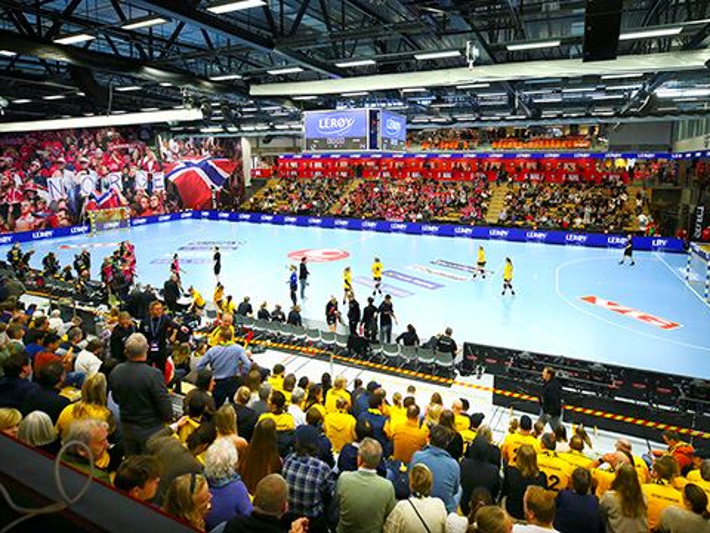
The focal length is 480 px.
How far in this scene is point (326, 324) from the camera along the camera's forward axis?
47.2ft

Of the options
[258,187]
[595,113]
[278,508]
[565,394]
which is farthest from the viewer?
[258,187]

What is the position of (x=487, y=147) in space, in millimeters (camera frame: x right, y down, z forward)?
(10783, -9671, 38773)

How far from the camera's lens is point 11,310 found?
1043cm

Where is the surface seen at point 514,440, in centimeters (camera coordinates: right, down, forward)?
(198, 216, 592)

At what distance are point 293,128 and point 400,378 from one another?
2900cm

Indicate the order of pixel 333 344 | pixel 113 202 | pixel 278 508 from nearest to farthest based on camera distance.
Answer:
pixel 278 508 → pixel 333 344 → pixel 113 202

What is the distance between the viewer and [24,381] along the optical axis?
18.0 ft

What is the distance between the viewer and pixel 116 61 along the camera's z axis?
43.9 ft

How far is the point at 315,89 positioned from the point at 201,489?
14090mm

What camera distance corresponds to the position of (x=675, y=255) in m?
25.4

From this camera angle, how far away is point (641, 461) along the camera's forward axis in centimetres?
583

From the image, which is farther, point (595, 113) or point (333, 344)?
point (595, 113)

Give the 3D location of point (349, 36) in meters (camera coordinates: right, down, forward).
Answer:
(-0.12, -5.89, 12.34)

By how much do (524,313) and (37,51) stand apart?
50.1 ft

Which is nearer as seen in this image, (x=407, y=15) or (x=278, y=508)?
(x=278, y=508)

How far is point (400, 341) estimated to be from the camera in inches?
501

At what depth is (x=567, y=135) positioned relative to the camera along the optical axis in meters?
36.7

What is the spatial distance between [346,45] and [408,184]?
21373 millimetres

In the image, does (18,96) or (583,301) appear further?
(18,96)

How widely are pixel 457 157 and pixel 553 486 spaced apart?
33.5m

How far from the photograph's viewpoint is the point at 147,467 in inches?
126

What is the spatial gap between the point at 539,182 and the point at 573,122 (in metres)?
7.35
